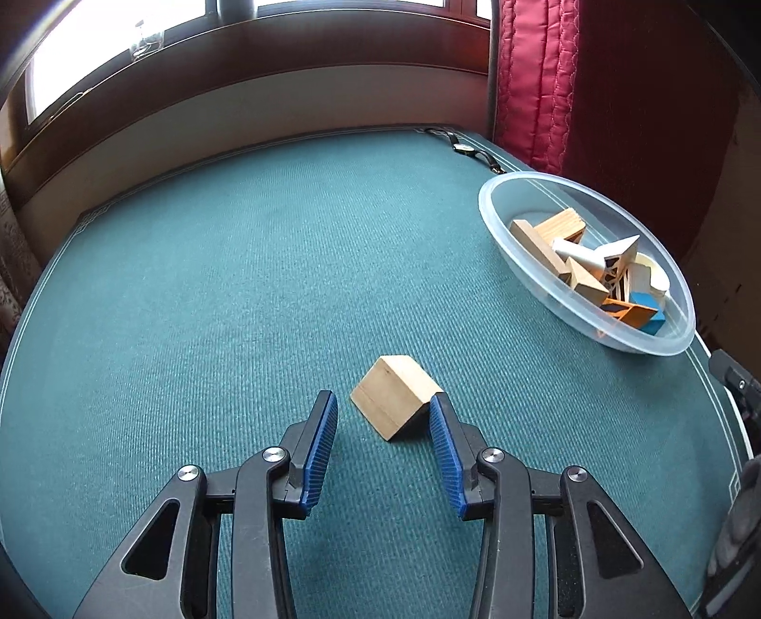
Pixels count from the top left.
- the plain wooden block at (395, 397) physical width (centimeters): 3.5
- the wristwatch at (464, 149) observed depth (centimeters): 35.1
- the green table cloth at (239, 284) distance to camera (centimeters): 18.8
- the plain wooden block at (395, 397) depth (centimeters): 12.0
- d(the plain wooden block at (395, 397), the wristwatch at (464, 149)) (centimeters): 37.8
